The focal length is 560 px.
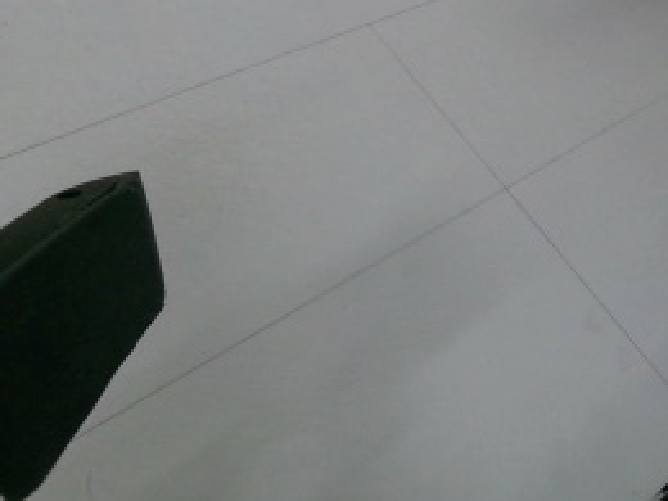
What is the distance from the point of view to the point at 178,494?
15.3 cm

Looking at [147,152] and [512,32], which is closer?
[147,152]

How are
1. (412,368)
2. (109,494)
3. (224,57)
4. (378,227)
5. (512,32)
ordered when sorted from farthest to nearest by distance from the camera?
(512,32)
(224,57)
(378,227)
(412,368)
(109,494)

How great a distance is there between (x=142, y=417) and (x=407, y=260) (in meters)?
0.093

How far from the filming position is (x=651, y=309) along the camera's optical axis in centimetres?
18.9

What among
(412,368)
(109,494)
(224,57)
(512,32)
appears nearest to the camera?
(109,494)

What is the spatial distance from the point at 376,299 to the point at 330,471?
2.13 inches

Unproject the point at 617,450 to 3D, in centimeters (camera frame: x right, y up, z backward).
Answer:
(8.9, -6.3, -16.6)

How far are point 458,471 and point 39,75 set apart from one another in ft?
0.638

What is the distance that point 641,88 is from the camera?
23.5 cm

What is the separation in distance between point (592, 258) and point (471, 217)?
0.155 feet

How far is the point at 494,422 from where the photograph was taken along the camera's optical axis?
167 mm

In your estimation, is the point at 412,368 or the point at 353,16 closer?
the point at 412,368

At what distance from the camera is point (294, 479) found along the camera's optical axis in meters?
0.156

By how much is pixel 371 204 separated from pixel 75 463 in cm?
11.7

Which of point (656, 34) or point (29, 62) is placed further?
point (656, 34)

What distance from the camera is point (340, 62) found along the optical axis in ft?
0.735

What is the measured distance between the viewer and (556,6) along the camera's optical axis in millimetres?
252

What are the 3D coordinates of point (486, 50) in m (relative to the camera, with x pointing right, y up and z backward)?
(0.067, 0.087, -0.235)

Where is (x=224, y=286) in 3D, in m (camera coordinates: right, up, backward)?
(-0.033, -0.011, -0.179)

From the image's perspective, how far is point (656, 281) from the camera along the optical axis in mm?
194

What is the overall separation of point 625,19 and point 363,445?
23.2 centimetres

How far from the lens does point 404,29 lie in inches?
9.28
